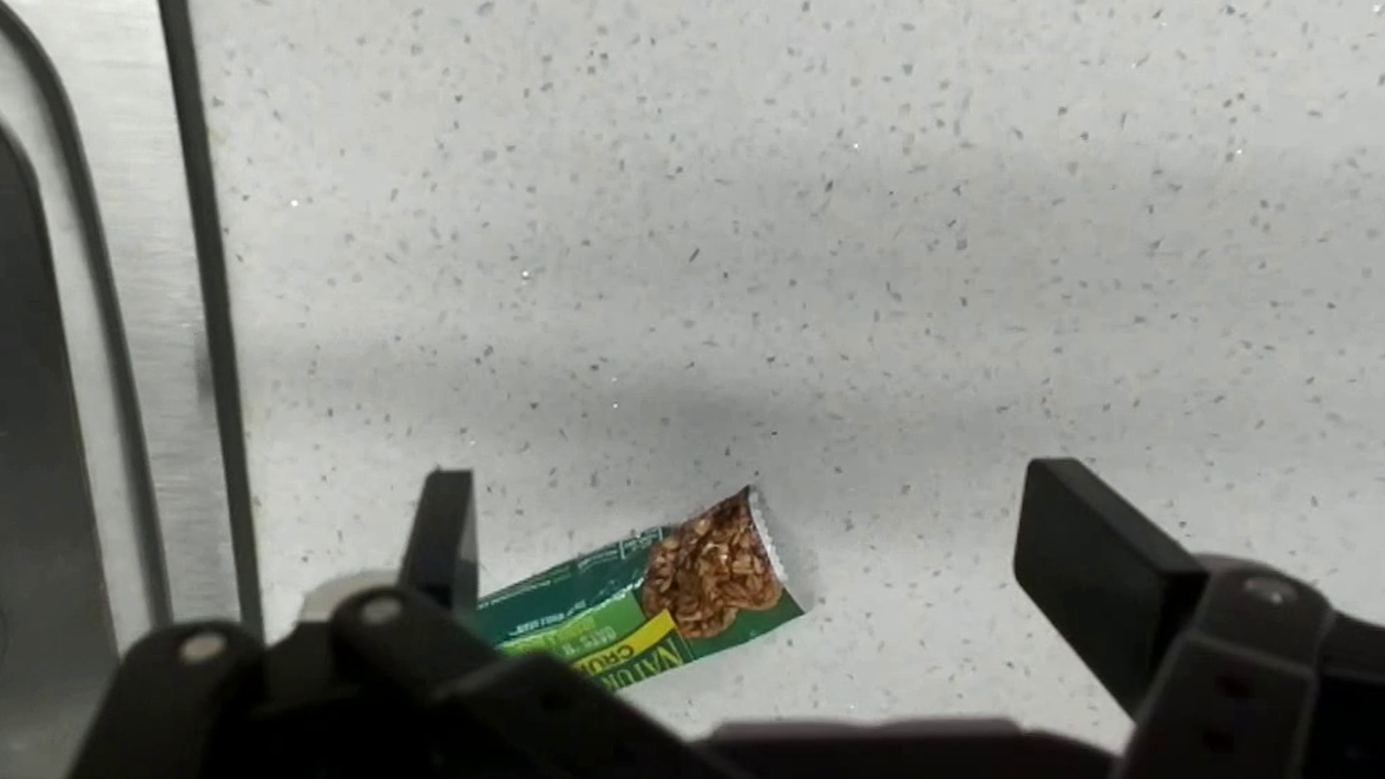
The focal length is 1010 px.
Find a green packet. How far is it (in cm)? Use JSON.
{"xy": [674, 595], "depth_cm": 29.8}
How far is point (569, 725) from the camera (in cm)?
8.8
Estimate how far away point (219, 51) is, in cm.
26.0
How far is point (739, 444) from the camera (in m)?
0.302
